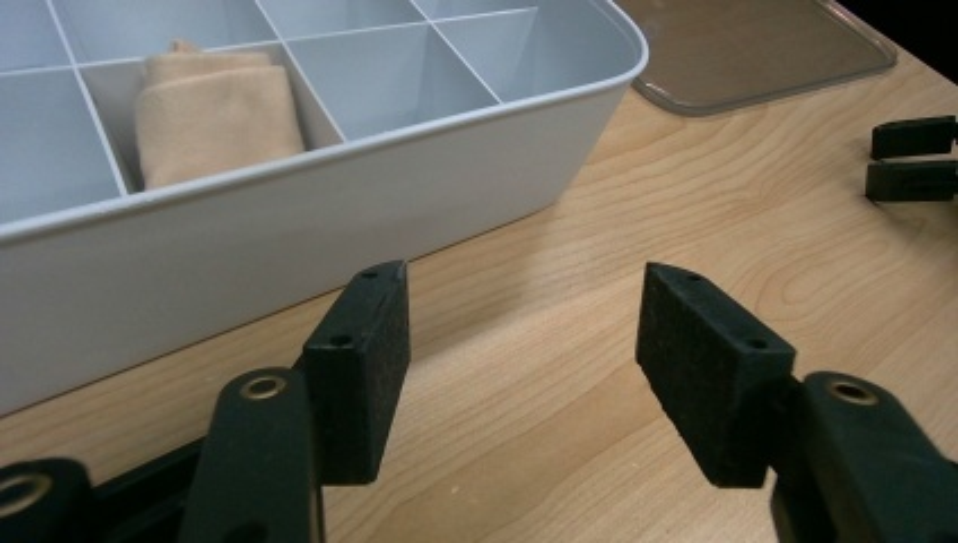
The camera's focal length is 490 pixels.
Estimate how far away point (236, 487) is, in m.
0.051
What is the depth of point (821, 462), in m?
0.058
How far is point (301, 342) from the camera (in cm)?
17.3
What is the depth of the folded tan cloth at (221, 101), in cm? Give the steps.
True span ≈ 4.7 cm
Edge pixels: (136, 121), (288, 86)
Apparent span = sqrt((288 - 136)^2 + (121 - 86)^2) = 156 px
Depth = focal length * true span / apparent span = 490 * 4.7 / 156 = 14.8 cm
